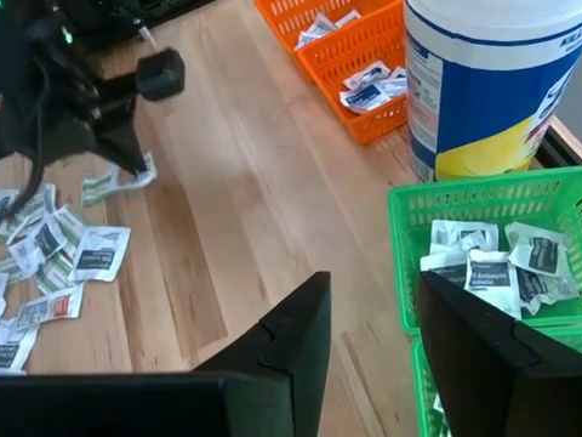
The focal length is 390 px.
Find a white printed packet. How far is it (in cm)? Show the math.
Position in the image: (101, 249)
Edges: (92, 279), (108, 227)
Size in the image = sqrt((108 - 92)**2 + (279 - 227)**2) = 54 px
Physical size ~ 5.4 cm
Distance = focal length * physical size / size in the image = 390 * 5.4 / 54 = 39.0 cm
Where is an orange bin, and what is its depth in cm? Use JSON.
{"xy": [367, 41], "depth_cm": 41.5}
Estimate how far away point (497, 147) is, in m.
0.273
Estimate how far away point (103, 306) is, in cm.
36.3
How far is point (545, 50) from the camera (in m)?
0.197
